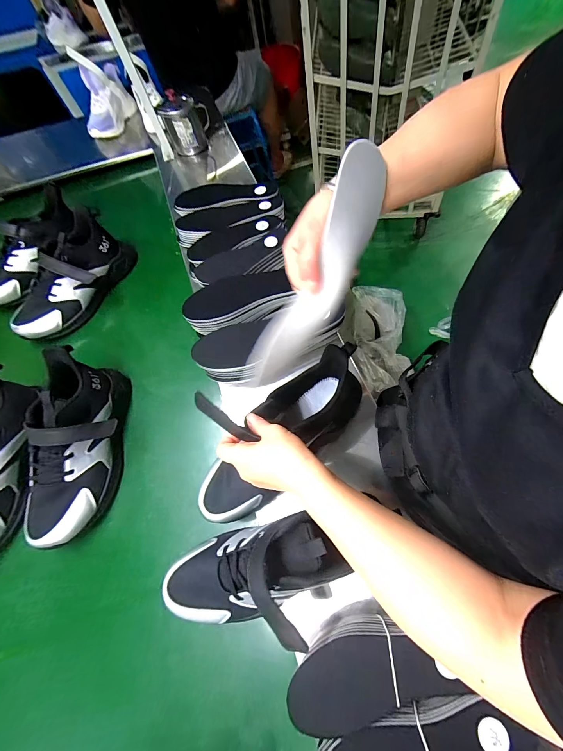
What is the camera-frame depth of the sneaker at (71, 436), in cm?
45.2
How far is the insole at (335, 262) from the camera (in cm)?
28.1
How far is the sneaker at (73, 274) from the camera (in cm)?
60.6
